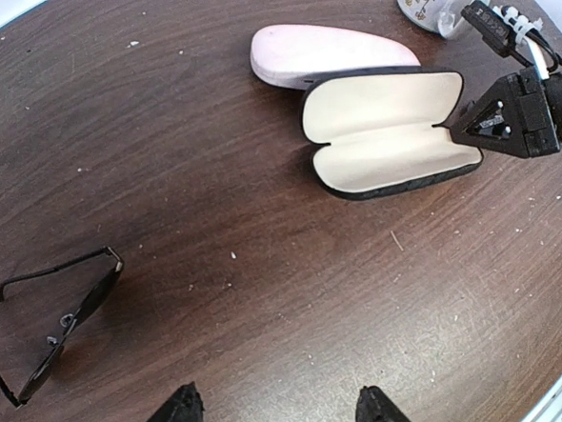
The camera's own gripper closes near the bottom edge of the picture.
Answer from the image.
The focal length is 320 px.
Q: Fingertips: closer than 50 cm to the open black case at column 391, row 132? Format: JSON
A: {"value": true}
Q: Give the fingertip-relative position of the shut pink case at column 330, row 51, gripper frame. Answer in cm. Format: JSON Use signs: + is right and down and forward.
A: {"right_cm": 4.1, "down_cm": -13.0, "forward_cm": 21.2}
